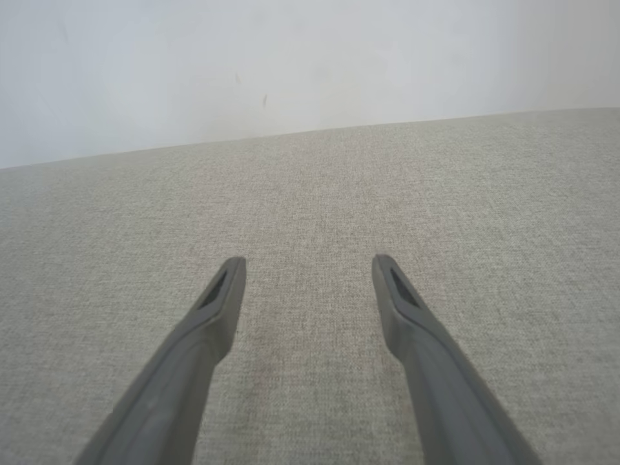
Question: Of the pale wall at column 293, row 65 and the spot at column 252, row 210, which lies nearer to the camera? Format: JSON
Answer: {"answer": "spot at column 252, row 210"}

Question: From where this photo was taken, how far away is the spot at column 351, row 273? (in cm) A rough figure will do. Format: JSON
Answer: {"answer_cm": 15}

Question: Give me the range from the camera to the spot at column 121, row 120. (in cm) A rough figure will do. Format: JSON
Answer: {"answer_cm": 54}

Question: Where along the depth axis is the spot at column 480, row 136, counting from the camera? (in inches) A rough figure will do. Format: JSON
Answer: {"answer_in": 11}

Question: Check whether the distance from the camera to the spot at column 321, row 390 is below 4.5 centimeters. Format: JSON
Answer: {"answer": false}

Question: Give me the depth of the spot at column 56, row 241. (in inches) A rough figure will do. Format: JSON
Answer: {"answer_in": 8}

